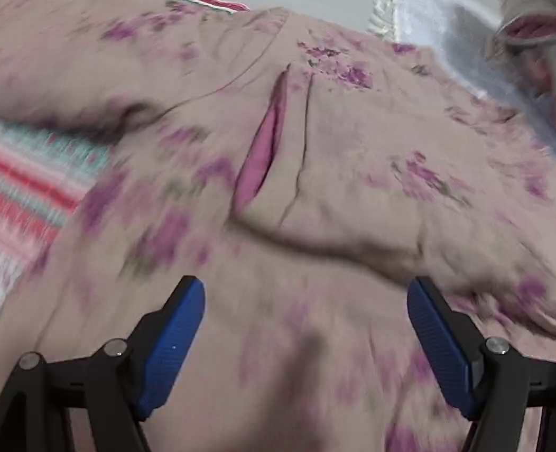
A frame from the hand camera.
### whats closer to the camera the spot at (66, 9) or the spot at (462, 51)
The nearer one is the spot at (66, 9).

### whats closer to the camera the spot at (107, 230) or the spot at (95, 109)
The nearer one is the spot at (107, 230).

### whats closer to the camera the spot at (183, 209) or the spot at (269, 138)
The nearer one is the spot at (183, 209).

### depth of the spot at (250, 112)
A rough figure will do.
I'd say 21 cm.

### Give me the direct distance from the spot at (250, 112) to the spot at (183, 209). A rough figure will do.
Somewhere around 8 cm.

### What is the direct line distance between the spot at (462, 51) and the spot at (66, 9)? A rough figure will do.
That's roughly 62 cm.

